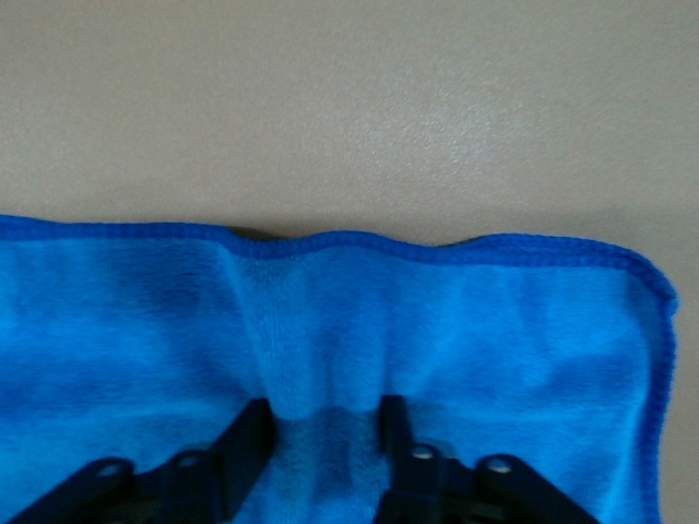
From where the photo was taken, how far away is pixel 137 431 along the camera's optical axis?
143 millimetres

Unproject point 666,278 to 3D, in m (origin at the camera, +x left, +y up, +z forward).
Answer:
(-0.106, -0.005, 0.141)

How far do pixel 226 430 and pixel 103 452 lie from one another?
0.048m

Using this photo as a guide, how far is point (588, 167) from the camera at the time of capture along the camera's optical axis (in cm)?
13.8

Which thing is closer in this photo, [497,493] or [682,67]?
[497,493]

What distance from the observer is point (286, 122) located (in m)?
0.133

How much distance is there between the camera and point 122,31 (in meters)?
0.126

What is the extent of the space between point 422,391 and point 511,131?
91 mm

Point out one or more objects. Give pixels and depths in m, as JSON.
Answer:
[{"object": "towel", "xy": [469, 326], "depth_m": 0.145}]

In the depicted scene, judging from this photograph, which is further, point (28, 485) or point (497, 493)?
point (28, 485)

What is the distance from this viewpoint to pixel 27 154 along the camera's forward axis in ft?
0.430

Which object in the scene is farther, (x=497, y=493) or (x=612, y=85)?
(x=612, y=85)

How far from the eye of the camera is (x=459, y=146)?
136mm

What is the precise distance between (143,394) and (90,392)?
17 mm

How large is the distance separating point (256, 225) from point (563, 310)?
10.9 centimetres

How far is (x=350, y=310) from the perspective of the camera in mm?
137

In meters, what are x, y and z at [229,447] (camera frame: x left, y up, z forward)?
(0.035, -0.053, 0.121)

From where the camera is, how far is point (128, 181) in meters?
0.134
